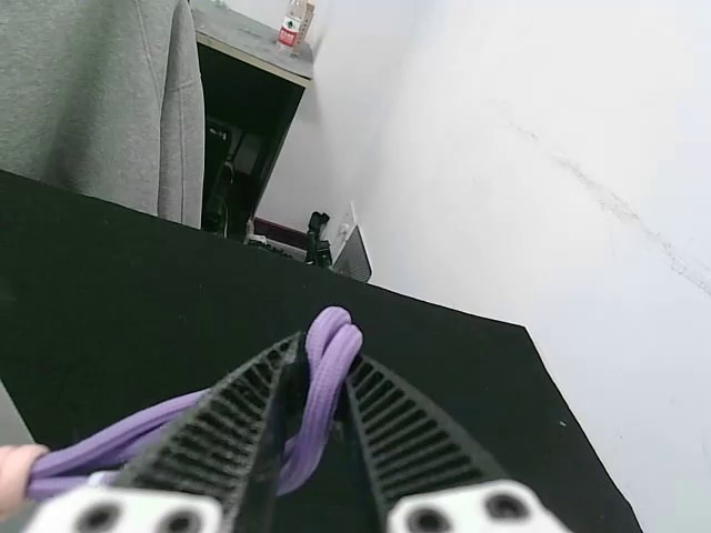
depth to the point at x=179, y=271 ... 54.8 centimeters
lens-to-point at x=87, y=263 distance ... 50.7 centimeters
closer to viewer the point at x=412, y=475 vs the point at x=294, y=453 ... the point at x=412, y=475
